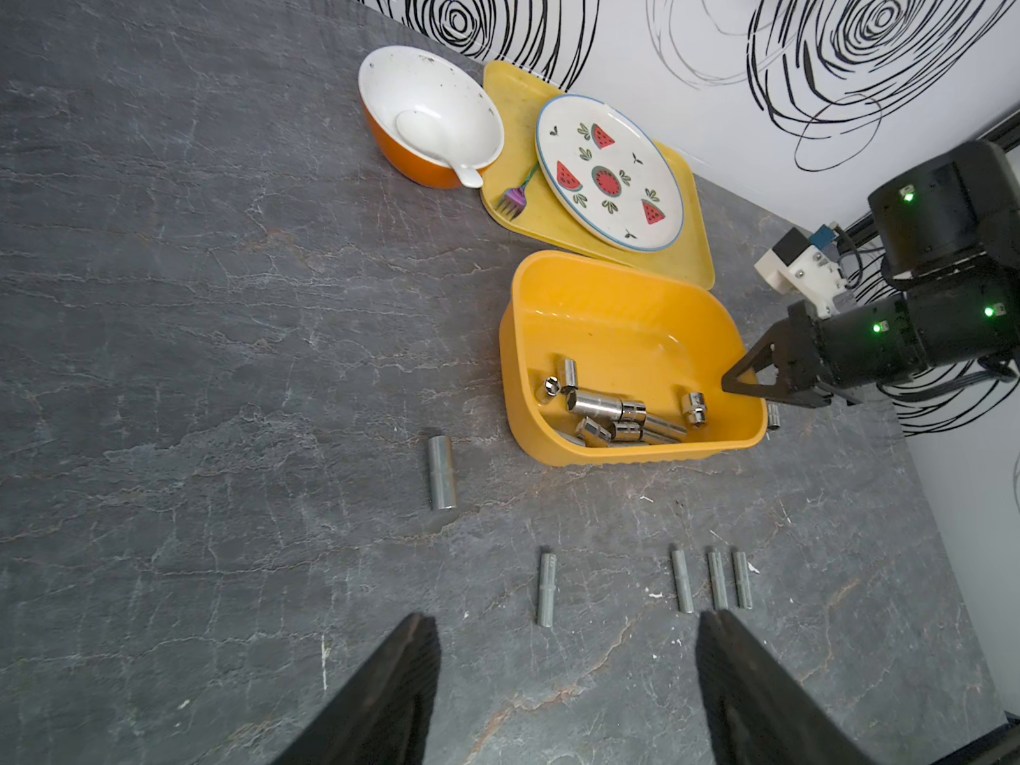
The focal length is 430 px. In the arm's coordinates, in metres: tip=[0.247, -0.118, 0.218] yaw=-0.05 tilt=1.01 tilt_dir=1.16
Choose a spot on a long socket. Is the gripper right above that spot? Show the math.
Long socket: at (547, 556)
Spot straight below the gripper: (395, 616)
Error right in the picture ≈ 0.098 m
Error up in the picture ≈ 0.036 m
Picture right, in the arm's axes = (cos(yaw), sin(yaw)) = (cos(-0.05), sin(-0.05)) = (0.999, -0.050)
Picture up, in the arm's axes = (-sin(yaw), cos(yaw)) = (0.050, 0.999)
Move = error right × picture right + error up × picture up = 0.098 × (0.999, -0.050) + 0.036 × (0.050, 0.999) = (0.100, 0.031) m
Goal = tip + move = (0.247, -0.118) + (0.100, 0.031) = (0.347, -0.087) m
Distance to move = √(0.100² + 0.031²) = 0.105 m
Lined up (within 0.02 m)? 0.105 ≥ 0.02, so no
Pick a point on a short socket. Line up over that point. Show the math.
Short socket: at (593, 405)
Spot straight below the gripper: (395, 616)
Error right in the picture ≈ 0.133 m
Error up in the picture ≈ 0.150 m
Picture right, in the arm's axes = (cos(yaw), sin(yaw)) = (cos(-0.05), sin(-0.05)) = (0.999, -0.050)
Picture up, in the arm's axes = (-sin(yaw), cos(yaw)) = (0.050, 0.999)
Move = error right × picture right + error up × picture up = 0.133 × (0.999, -0.050) + 0.150 × (0.050, 0.999) = (0.140, 0.143) m
Goal = tip + move = (0.247, -0.118) + (0.140, 0.143) = (0.387, 0.025) m
Distance to move = √(0.140² + 0.143²) = 0.200 m
Lined up before the move (within 0.02 m)? 0.200 ≥ 0.02, so no
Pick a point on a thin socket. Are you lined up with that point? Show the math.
Thin socket: at (440, 444)
Spot straight below the gripper: (395, 616)
Error right in the picture ≈ 0.011 m
Error up in the picture ≈ 0.101 m
Picture right, in the arm's axes = (cos(yaw), sin(yaw)) = (cos(-0.05), sin(-0.05)) = (0.999, -0.050)
Picture up, in the arm's axes = (-sin(yaw), cos(yaw)) = (0.050, 0.999)
Move = error right × picture right + error up × picture up = 0.011 × (0.999, -0.050) + 0.101 × (0.050, 0.999) = (0.016, 0.100) m
Goal = tip + move = (0.247, -0.118) + (0.016, 0.100) = (0.263, -0.018) m
Distance to move = √(0.016² + 0.100²) = 0.101 m
Lined up (within 0.02 m)? 0.101 ≥ 0.02, so no
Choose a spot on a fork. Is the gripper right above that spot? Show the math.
Fork: at (513, 200)
Spot straight below the gripper: (395, 616)
Error right in the picture ≈ 0.054 m
Error up in the picture ≈ 0.347 m
Picture right, in the arm's axes = (cos(yaw), sin(yaw)) = (cos(-0.05), sin(-0.05)) = (0.999, -0.050)
Picture up, in the arm's axes = (-sin(yaw), cos(yaw)) = (0.050, 0.999)
Move = error right × picture right + error up × picture up = 0.054 × (0.999, -0.050) + 0.347 × (0.050, 0.999) = (0.071, 0.344) m
Goal = tip + move = (0.247, -0.118) + (0.071, 0.344) = (0.318, 0.226) m
Distance to move = √(0.071² + 0.344²) = 0.351 m
Lined up (within 0.02 m)? 0.351 ≥ 0.02, so no
